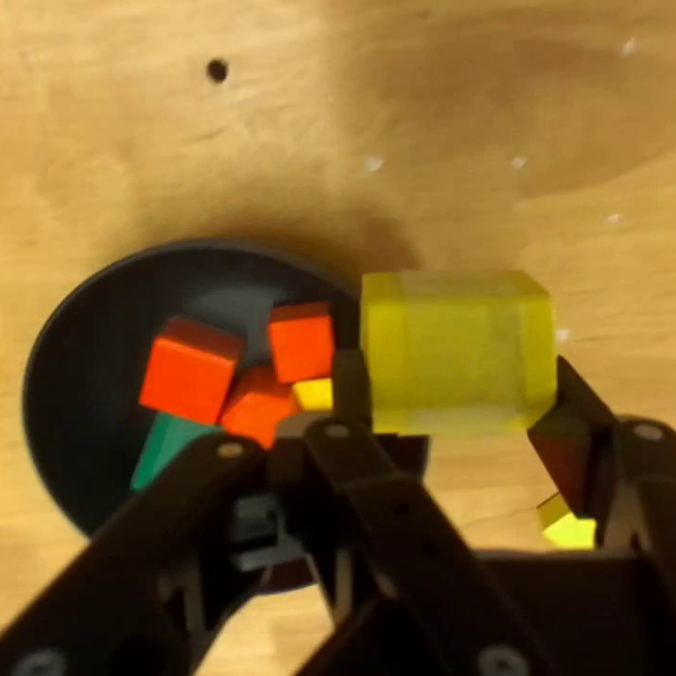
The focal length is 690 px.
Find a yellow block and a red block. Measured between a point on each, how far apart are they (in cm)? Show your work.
Yellow block: pixel (456, 325), depth ~ 15.3 cm
Red block: pixel (197, 350), depth ~ 31.4 cm
Offset across the image ~ 9.0 cm
Depth offset = 31.4 - 15.3 = 16.1 cm
Distance = sqrt(offset across the image**2 + depth offset**2) = sqrt(9.0**2 + 16.1**2) = 18.4 cm
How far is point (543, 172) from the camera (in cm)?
30.2
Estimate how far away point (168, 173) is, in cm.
30.9
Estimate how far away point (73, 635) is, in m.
0.079
